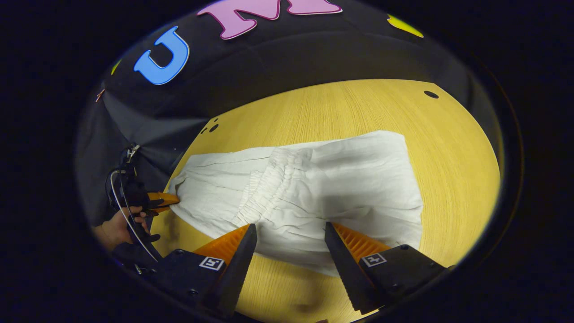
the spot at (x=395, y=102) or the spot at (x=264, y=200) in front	the spot at (x=264, y=200)
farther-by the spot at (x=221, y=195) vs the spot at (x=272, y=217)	3.2 inches
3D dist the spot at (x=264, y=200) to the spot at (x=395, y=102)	16.9 inches
